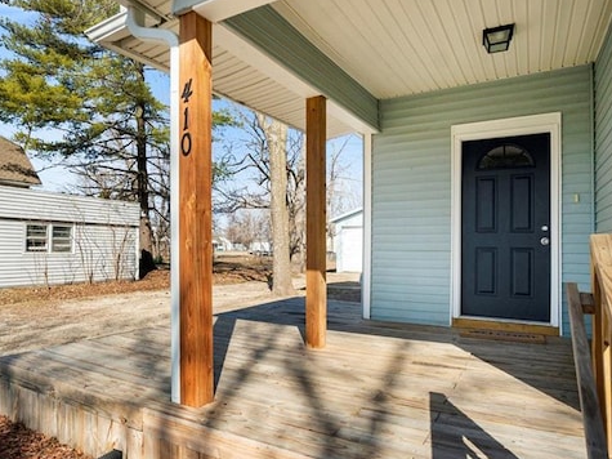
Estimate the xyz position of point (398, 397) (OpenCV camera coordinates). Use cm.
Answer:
(53, 96, 244)

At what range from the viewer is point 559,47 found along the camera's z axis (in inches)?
138

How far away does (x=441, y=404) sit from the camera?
2.34m

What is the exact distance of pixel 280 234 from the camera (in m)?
9.63

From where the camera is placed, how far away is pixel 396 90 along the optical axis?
453 cm

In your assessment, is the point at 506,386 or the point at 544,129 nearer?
the point at 506,386

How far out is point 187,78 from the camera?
2271 mm

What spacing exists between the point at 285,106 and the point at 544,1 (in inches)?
95.8

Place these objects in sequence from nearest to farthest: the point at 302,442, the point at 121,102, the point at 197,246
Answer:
the point at 302,442 < the point at 197,246 < the point at 121,102

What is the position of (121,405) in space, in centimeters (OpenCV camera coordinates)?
(-102, 98, 229)

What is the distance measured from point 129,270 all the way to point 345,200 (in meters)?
16.4

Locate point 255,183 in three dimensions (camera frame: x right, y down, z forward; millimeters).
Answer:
(-1920, -1720, 16037)

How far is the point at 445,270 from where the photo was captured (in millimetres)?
4423

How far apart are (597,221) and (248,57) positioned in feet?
10.5

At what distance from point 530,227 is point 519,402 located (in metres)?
2.22

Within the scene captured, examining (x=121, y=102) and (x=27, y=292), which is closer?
(x=27, y=292)

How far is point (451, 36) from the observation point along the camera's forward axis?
3.30 meters

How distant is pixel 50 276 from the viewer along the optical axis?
429 inches

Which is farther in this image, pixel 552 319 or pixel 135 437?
pixel 552 319

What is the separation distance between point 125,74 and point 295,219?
8.54 meters

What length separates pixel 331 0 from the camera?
9.07 feet

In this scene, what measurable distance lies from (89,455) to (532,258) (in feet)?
13.0

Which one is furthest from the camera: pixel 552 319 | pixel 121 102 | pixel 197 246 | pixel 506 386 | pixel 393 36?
pixel 121 102
